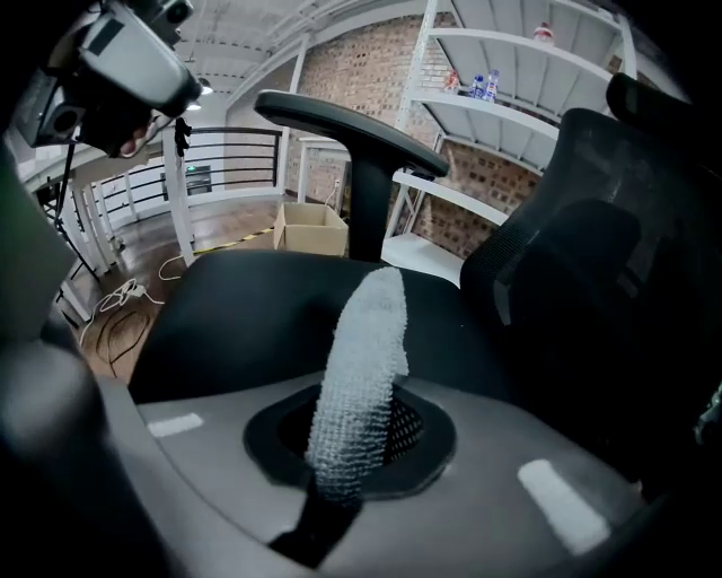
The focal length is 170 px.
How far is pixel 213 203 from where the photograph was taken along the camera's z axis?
63.67 inches

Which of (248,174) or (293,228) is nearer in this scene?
(293,228)

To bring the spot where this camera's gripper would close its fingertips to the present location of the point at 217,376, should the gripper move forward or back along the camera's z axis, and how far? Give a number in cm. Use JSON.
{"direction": "back", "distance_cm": 2.3}

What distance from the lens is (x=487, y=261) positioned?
0.263m

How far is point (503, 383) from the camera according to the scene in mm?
160

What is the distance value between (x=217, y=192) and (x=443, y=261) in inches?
107.35

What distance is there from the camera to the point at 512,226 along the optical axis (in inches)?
8.79

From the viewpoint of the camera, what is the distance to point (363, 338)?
0.082m

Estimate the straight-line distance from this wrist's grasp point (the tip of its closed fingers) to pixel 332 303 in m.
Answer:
0.070

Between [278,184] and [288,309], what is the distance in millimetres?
2969

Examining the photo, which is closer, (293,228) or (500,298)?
(500,298)

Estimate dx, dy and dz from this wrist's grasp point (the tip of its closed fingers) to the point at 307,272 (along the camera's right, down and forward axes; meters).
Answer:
(-0.050, -0.067, 0.077)

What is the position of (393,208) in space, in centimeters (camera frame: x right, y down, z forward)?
(31.8, -70.8, 148.0)

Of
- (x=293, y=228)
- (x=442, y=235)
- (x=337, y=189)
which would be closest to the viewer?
(x=293, y=228)

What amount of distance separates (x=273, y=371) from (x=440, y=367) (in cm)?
15.0

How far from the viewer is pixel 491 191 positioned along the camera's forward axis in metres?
0.935

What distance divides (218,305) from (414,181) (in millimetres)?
884

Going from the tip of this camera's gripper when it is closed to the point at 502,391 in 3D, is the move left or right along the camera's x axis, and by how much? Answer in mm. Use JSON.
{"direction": "right", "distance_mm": 181}

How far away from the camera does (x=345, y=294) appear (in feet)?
0.587

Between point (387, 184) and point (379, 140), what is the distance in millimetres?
65

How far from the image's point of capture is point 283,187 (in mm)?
2372

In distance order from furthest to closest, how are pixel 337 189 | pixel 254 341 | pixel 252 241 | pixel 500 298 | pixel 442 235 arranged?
1. pixel 337 189
2. pixel 442 235
3. pixel 252 241
4. pixel 500 298
5. pixel 254 341

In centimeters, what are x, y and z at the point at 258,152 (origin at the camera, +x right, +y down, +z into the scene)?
(-147.4, -194.9, 192.6)

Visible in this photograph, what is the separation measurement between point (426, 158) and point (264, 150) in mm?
2956

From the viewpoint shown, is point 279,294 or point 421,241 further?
point 421,241

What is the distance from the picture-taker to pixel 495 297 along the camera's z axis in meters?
0.245

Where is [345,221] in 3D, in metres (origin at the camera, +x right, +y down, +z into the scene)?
(-0.143, -0.691, 1.798)
